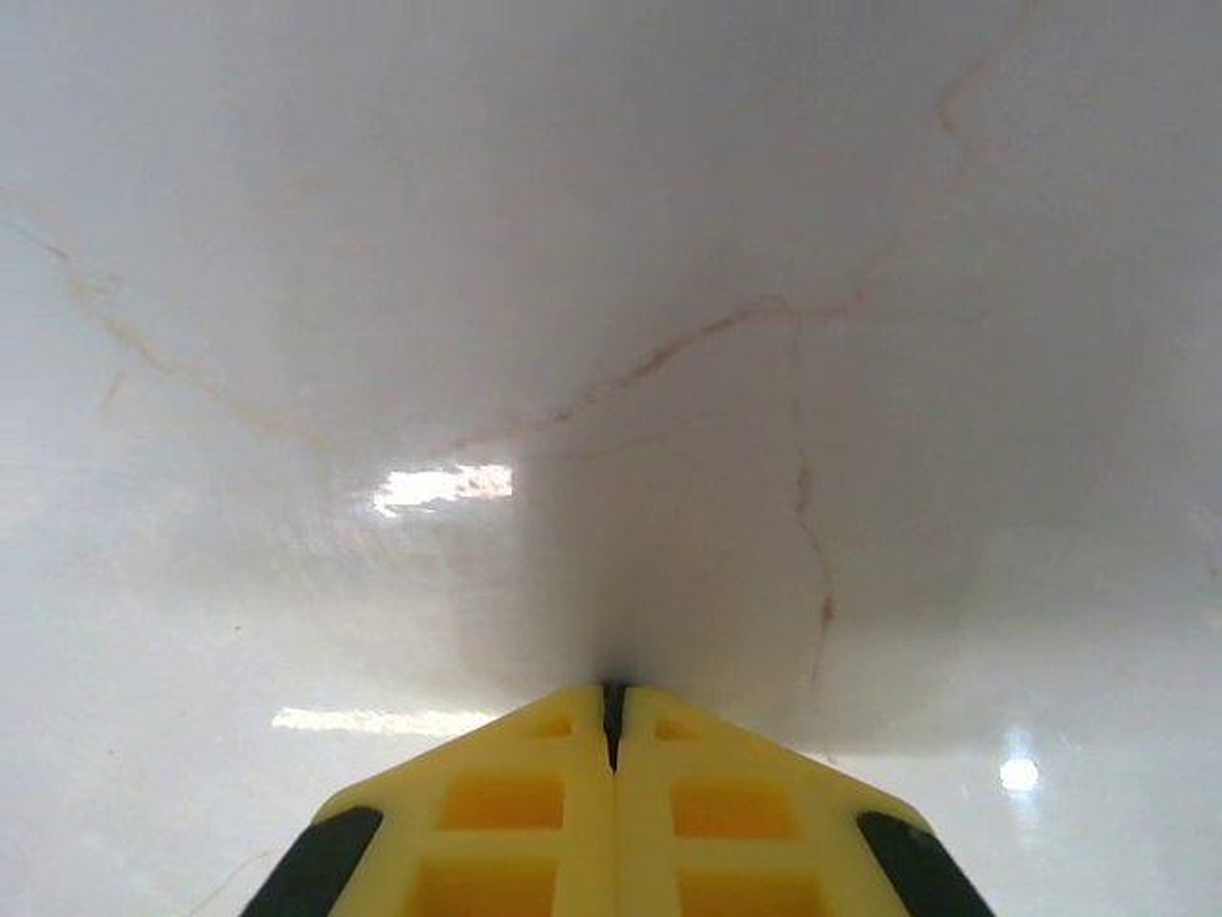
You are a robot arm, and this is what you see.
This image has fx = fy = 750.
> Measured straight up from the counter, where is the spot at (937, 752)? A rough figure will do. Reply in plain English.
The spot at (937, 752) is 0 centimeters above the counter.
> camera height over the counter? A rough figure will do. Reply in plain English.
The lens's height over the counter is 7 centimeters.
